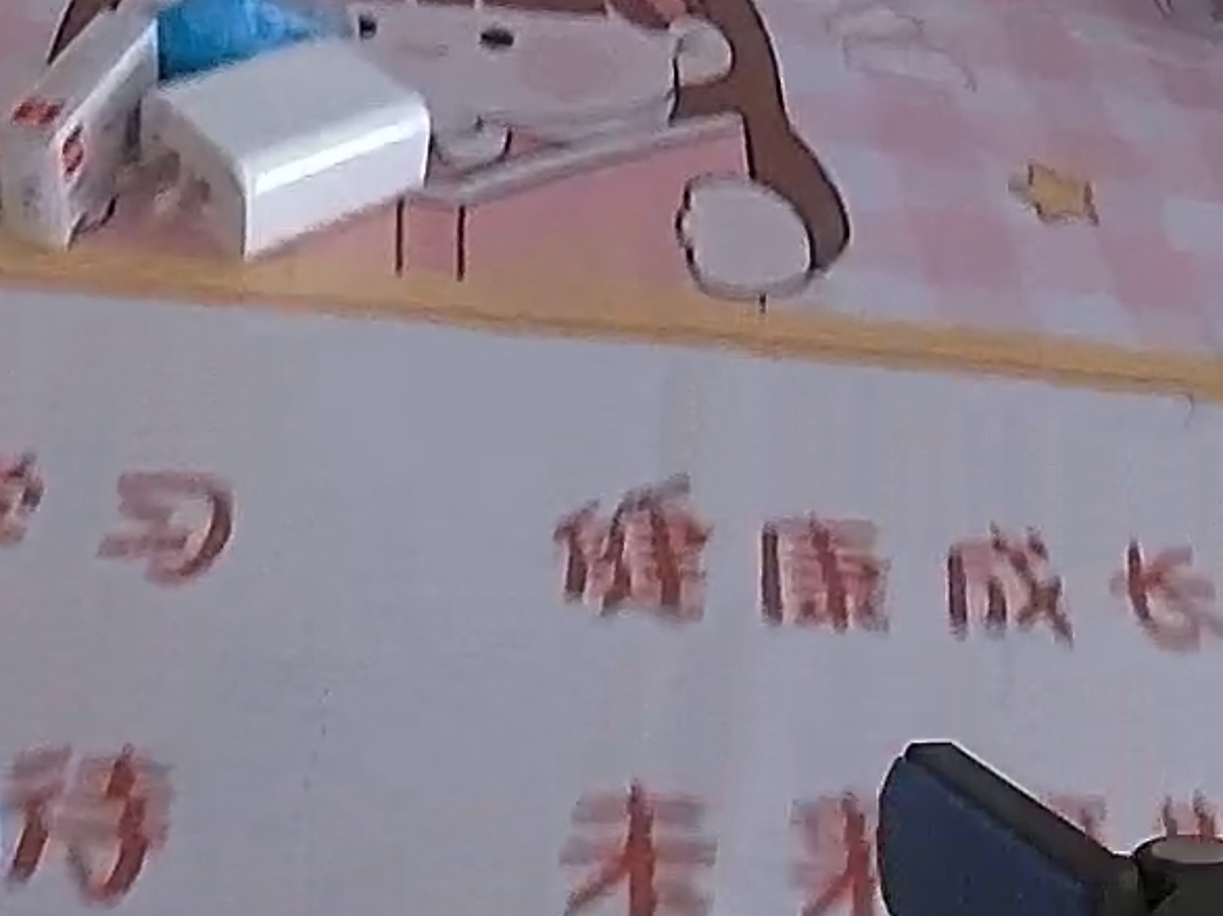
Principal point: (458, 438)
Q1. What is the camera-relative position of the white charger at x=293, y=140, in millimeters, with the axes x right, y down, z forward?
A1. [-28, -53, 326]

